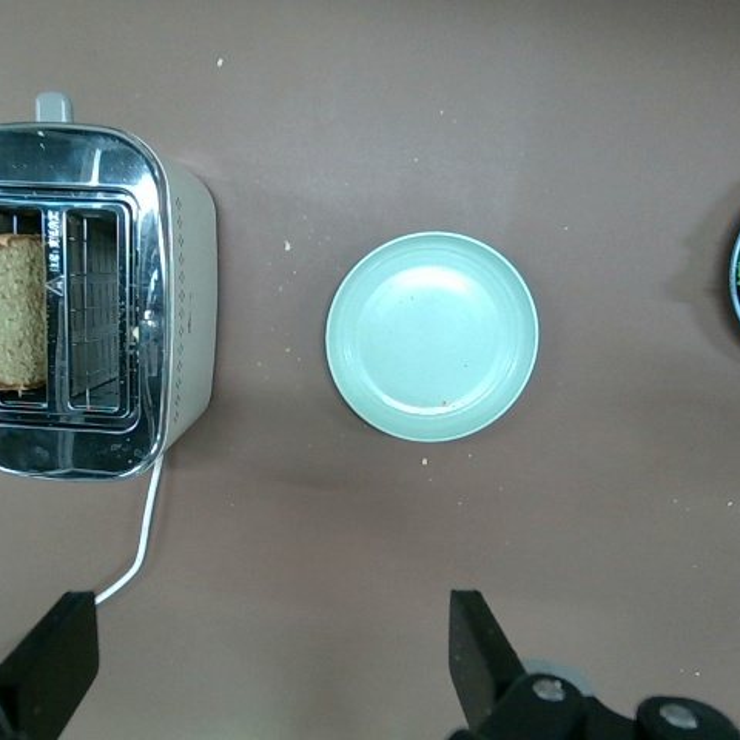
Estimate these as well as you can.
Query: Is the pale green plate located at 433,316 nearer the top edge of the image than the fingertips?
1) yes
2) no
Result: 1) yes
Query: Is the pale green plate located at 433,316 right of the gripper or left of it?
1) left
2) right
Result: 2) right
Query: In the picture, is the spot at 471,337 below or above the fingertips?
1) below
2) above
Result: 2) above
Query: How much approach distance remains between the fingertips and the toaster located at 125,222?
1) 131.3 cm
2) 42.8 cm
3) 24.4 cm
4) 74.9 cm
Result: 3) 24.4 cm
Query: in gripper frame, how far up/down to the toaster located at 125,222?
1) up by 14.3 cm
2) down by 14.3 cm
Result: 1) up by 14.3 cm
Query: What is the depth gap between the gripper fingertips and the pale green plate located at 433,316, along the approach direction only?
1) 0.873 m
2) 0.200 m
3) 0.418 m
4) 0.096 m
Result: 3) 0.418 m
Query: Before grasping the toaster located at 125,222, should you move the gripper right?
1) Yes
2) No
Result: 2) No
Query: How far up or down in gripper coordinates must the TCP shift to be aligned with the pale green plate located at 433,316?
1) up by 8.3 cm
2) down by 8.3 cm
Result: 1) up by 8.3 cm
